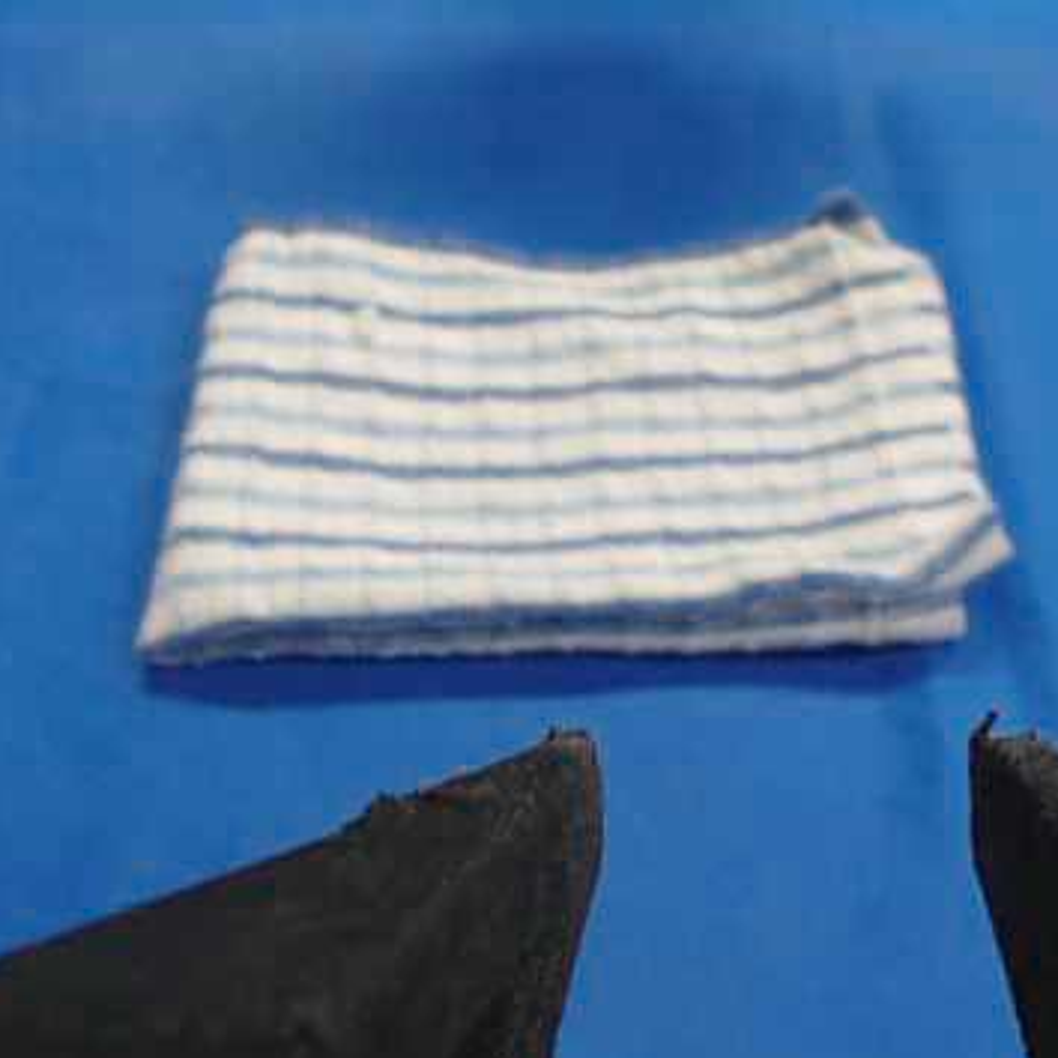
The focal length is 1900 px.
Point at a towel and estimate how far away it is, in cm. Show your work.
Position in the image: (458, 449)
Endpoints: (183, 453), (966, 417)
Apparent size = √((966 − 183)² + (453 − 417)²) = 784 px
Real size ≈ 18.3 cm
Depth = focal length × real size ÷ apparent size = 1900 × 18.3 ÷ 784 = 44.3 cm
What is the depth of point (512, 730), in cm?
40.5
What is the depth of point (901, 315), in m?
0.479
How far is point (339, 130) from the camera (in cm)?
56.7
